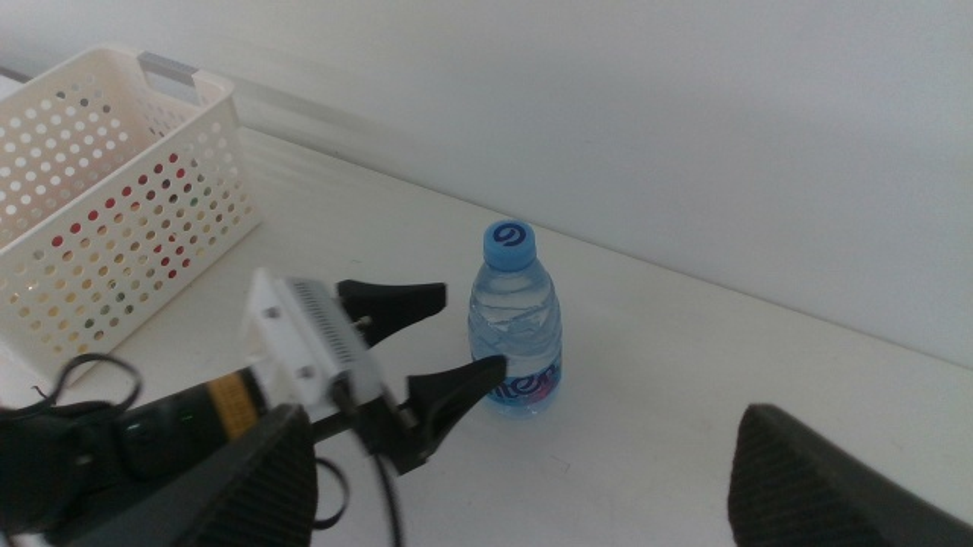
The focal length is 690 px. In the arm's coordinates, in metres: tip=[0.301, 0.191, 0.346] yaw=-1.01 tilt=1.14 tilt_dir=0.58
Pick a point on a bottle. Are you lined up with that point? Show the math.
Bottle: at (514, 322)
Going straight down, the gripper lands: below the picture
Error right in the picture ≈ -0.001 m
Error up in the picture ≈ 0.220 m
Picture right, in the arm's axes = (cos(yaw), sin(yaw)) = (cos(-1.01), sin(-1.01)) = (0.532, -0.847)
Picture up, in the arm's axes = (-sin(yaw), cos(yaw)) = (0.847, 0.532)
Move = error right * picture right + error up * picture up = -0.001 * (0.532, -0.847) + 0.220 * (0.847, 0.532) = (0.186, 0.118) m
Goal = tip + move = (0.301, 0.191) + (0.186, 0.118) = (0.487, 0.309) m
Length of the move = sqrt(0.186^2 + 0.118^2) = 0.220 m
Lined up (within 0.02 m)? 0.220 >= 0.02, so no
